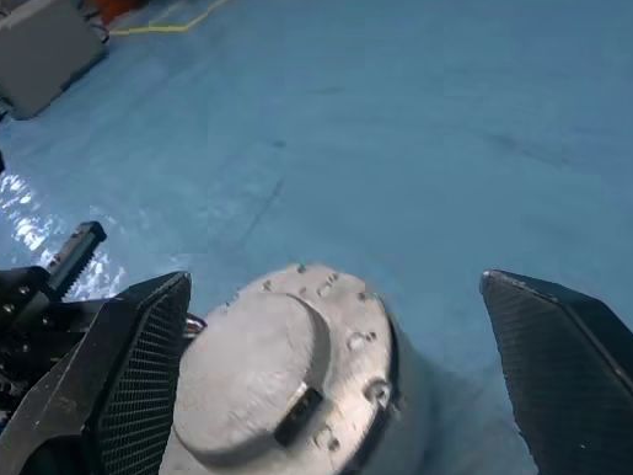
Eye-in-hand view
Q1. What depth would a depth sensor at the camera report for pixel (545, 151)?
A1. 24.2 cm

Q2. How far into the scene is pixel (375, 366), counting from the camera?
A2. 13.9 cm

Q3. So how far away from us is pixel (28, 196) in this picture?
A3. 48.6 cm

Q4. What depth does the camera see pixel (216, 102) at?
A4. 45.6 cm

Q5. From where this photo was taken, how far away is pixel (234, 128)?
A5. 40.2 cm

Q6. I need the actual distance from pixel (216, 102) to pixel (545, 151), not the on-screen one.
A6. 30.9 cm

